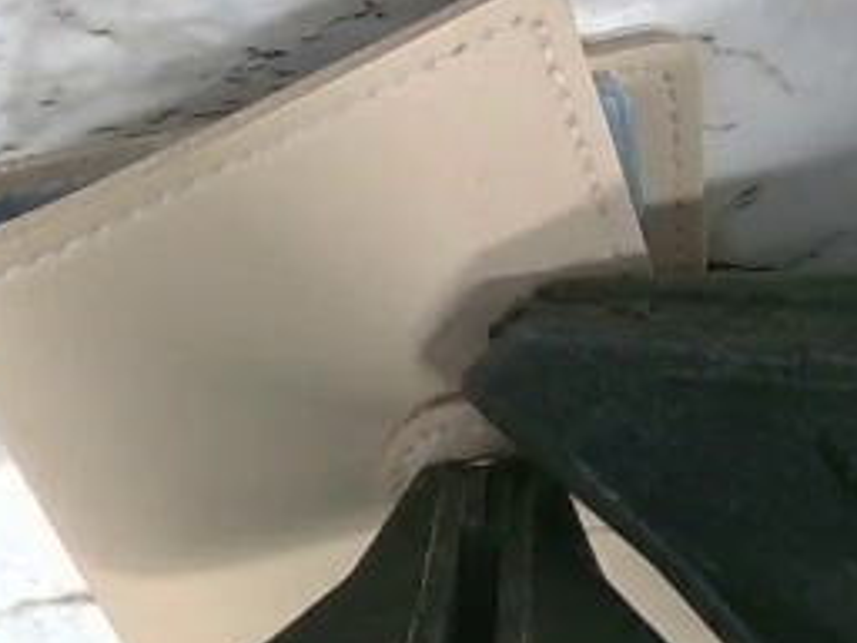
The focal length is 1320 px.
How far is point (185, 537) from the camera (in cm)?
14.5
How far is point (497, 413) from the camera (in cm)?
13.5
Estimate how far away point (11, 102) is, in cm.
12.6
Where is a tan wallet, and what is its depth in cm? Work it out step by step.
Position in the image: (212, 329)
Opposite edges: (20, 469), (695, 52)
Size in the image = sqrt((695 - 20)^2 + (469 - 52)^2) = 793 px
Real size ≈ 8.2 cm
Distance from the camera = focal length * real size / size in the image = 1320 * 8.2 / 793 = 13.6 cm
